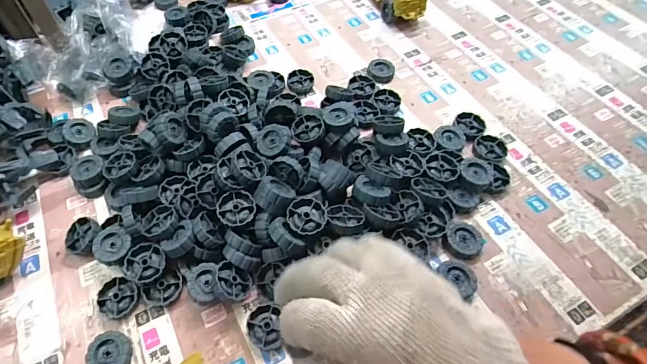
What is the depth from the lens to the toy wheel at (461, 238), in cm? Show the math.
Edges: (443, 240), (485, 240)
Actual span across the line of sight ≈ 4.5 cm
Span in pixels = 485 − 443 = 42 px
Focal length ≈ 390 px
Depth = focal length × actual span / span in pixels = 390 × 4.5 / 42 = 41.8 cm
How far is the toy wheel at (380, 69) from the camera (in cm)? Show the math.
Edges: (366, 71), (395, 71)
Actual span across the line of sight ≈ 4.2 cm
Span in pixels = 395 − 366 = 29 px
Depth = focal length × actual span / span in pixels = 390 × 4.2 / 29 = 56.5 cm
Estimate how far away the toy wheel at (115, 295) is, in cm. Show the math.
Edges: (130, 281), (105, 316)
Actual span across the line of sight ≈ 4.3 cm
Span in pixels = √((130 − 105)² + (316 − 281)²) = 43 px
Depth = focal length × actual span / span in pixels = 390 × 4.3 / 43 = 39.0 cm
